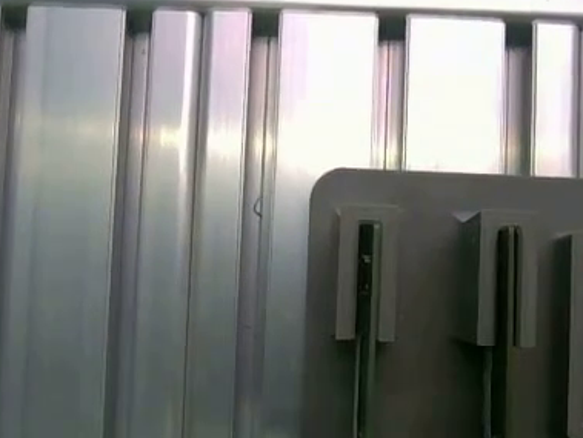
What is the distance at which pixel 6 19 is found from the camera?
8.17 inches

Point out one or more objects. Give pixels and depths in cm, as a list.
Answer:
- flat grey plastic tray [436, 411]: 16.7 cm
- long thin green ram stick [365, 301]: 15.3 cm

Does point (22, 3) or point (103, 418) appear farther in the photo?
point (22, 3)

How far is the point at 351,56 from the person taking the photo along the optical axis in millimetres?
195

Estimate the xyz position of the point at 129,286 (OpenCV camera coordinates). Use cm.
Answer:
(-5.0, 2.1, 19.0)

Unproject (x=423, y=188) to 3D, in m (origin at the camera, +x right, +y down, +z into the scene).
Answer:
(0.039, -0.009, 0.179)

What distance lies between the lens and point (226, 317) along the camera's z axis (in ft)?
0.61

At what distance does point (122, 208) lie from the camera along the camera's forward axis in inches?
7.66

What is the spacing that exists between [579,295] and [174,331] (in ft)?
0.39

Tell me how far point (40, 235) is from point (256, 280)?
69 mm

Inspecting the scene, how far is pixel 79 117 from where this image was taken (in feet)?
0.65

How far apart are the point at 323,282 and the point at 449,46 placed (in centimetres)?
8.5

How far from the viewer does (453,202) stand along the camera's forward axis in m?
0.18

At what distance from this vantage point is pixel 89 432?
0.18 meters

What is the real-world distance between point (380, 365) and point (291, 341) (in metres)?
0.03

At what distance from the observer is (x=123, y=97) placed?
0.658 feet

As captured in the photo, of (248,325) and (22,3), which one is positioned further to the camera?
(22,3)
